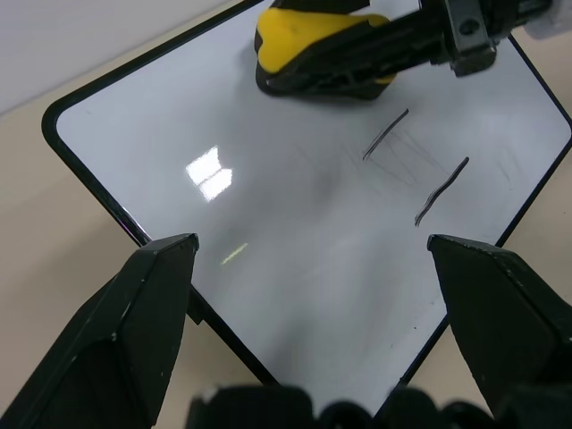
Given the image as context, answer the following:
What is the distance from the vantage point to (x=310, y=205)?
0.551ft

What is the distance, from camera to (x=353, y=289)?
167 millimetres

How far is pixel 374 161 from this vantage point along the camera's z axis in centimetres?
18.6

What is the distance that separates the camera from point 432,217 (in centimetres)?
19.2

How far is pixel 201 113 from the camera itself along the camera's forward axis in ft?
0.518

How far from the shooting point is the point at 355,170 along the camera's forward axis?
0.594ft

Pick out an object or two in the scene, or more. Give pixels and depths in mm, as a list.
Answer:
- drawings [385,132]: 193 mm

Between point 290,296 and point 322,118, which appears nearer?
point 290,296

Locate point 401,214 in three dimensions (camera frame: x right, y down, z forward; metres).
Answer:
(0.060, 0.000, 0.185)

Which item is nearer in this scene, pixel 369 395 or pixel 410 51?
pixel 410 51

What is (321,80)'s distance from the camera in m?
0.151

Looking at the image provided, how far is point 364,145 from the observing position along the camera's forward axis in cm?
18.6

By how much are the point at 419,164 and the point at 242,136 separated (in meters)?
0.101

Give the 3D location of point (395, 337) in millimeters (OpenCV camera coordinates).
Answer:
(52, 59, 169)

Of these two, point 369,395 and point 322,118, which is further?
point 322,118

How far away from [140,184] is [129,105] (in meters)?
0.034

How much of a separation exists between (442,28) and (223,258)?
12.2 centimetres

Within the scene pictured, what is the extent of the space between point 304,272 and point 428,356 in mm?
77
